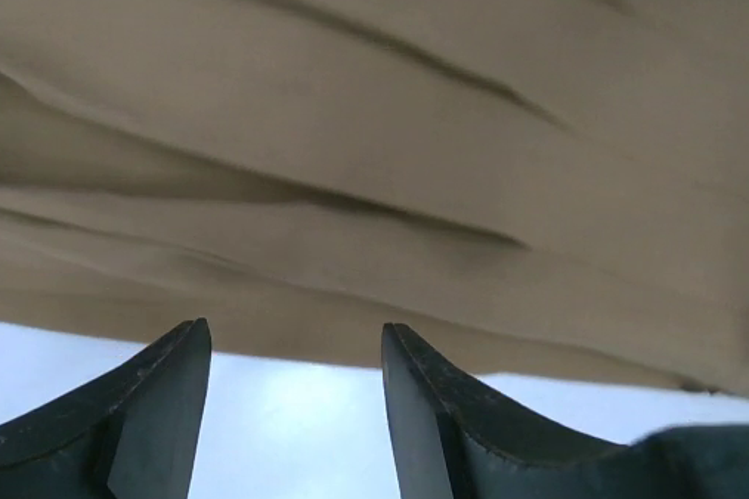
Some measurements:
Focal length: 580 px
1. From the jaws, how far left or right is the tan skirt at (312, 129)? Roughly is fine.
5 millimetres to the right
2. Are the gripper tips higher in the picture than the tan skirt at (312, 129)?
no
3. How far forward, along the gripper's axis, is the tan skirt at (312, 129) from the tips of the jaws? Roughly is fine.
104 millimetres
